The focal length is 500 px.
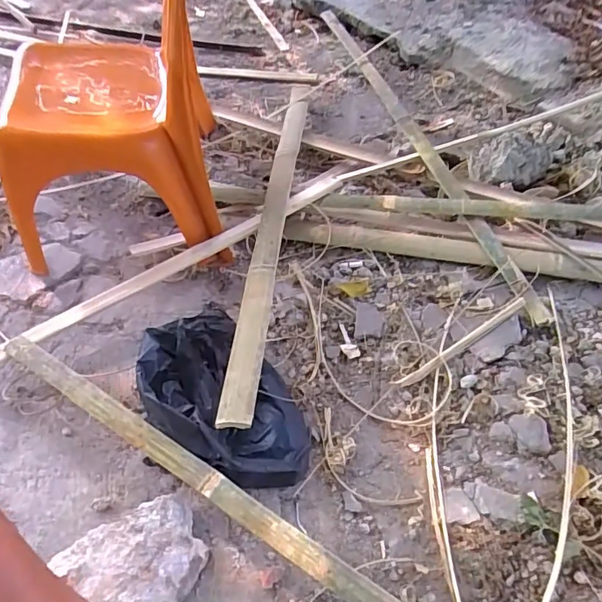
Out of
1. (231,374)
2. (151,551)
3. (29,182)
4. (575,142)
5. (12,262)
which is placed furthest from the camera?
(575,142)

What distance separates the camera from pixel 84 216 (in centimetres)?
86.6

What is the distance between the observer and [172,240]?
30.67 inches

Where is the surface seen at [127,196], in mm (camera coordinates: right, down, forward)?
(-306, -184, 875)

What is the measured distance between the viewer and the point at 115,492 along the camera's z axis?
1.807 ft

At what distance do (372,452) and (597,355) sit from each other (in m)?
0.315

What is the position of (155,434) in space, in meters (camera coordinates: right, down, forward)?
(-0.156, 0.143, 0.533)

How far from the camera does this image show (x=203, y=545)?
0.502 meters

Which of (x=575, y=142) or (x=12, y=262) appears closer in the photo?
(x=12, y=262)

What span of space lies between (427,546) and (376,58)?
1.009 m

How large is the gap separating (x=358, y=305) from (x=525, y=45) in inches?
27.45

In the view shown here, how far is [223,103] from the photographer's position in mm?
1085

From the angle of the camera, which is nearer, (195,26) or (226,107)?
(226,107)

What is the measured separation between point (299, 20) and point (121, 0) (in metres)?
0.618

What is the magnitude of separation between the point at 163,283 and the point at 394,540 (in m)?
0.483

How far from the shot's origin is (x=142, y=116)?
25.68 inches

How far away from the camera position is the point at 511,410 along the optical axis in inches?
23.08

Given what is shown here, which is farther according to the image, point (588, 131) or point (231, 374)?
point (588, 131)

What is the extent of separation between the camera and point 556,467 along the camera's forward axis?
54.5 cm

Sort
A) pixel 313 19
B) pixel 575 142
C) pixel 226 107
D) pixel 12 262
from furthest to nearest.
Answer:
pixel 313 19 → pixel 226 107 → pixel 575 142 → pixel 12 262

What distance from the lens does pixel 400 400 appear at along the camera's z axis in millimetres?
610

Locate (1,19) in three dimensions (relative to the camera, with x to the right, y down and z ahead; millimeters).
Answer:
(-854, -803, 1421)

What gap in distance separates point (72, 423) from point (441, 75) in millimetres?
968
